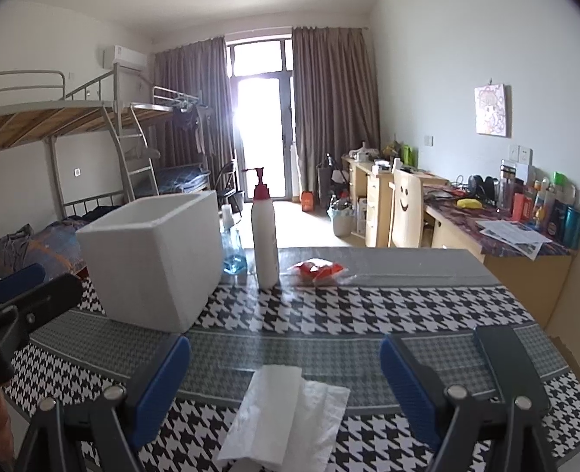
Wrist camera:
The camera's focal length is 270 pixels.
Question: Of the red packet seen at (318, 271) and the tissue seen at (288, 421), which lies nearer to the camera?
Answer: The tissue.

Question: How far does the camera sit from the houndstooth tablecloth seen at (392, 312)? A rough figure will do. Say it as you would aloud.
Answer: Three hundred sixty-three millimetres.

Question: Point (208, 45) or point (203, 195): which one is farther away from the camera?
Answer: Point (208, 45).

